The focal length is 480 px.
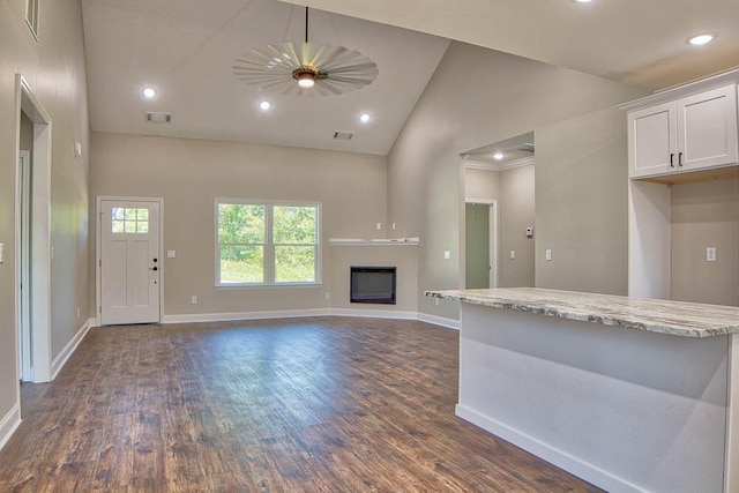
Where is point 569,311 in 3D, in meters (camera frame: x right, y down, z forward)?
(0.94, 0.30, 2.23)

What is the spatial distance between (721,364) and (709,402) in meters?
0.16

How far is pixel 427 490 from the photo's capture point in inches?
87.9

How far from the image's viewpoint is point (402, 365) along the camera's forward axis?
15.3 ft

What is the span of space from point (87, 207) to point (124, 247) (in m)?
0.79

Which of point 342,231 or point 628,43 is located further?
point 342,231

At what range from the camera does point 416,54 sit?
6758 millimetres

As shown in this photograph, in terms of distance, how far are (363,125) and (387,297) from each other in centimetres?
289

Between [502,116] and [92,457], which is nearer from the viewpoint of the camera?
[92,457]

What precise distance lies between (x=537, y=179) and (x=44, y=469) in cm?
488

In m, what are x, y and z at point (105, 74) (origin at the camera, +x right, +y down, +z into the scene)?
(-3.42, -2.23, 6.19)

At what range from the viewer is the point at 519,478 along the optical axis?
236 centimetres

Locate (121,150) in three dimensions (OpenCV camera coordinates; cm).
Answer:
(-372, -144, 717)

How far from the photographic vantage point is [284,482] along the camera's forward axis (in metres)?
2.31

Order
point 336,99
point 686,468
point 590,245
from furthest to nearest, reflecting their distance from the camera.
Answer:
point 336,99, point 590,245, point 686,468

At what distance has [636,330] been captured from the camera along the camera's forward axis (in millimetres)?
2137

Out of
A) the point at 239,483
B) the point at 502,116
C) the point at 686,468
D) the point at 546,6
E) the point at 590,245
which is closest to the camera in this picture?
the point at 686,468

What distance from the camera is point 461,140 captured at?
654cm

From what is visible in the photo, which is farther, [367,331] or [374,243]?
[374,243]

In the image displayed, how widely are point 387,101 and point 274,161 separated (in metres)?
2.14

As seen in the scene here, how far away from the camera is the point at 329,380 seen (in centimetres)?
414

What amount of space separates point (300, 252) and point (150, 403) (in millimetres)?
4811

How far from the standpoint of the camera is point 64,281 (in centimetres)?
480
